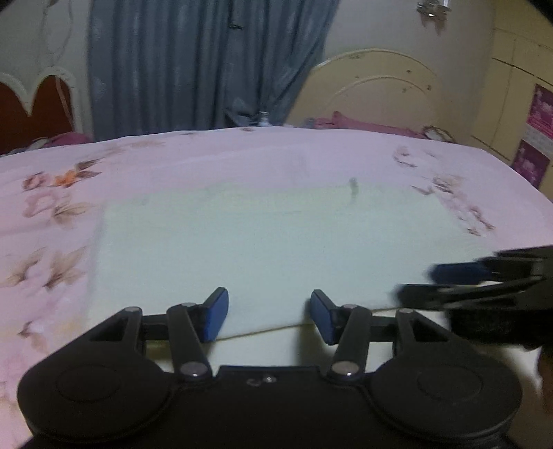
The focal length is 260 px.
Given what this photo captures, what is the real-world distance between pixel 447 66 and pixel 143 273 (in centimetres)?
235.6

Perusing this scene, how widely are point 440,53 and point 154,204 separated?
2243mm

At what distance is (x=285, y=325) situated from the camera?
14.8 cm

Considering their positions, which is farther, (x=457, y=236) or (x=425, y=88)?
(x=425, y=88)

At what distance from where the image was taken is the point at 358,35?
116.9cm

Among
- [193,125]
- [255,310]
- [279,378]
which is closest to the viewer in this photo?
[279,378]

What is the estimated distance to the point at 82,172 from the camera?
0.250 meters

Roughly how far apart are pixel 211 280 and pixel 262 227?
70 mm

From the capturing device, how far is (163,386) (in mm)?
51

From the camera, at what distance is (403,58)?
4.259 feet

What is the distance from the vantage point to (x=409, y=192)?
31.4 cm

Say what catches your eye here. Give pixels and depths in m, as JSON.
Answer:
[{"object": "pink bedsheet", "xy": [207, 155], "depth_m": 0.315}]

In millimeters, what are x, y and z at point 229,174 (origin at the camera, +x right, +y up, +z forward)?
(-47, 68, 285)

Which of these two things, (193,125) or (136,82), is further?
(193,125)

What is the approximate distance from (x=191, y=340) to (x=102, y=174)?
0.270 meters

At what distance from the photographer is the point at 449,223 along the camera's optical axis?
0.877 ft

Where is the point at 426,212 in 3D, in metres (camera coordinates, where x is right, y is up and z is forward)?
(0.193, 0.027, 0.278)

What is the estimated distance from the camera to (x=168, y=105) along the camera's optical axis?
1174 mm
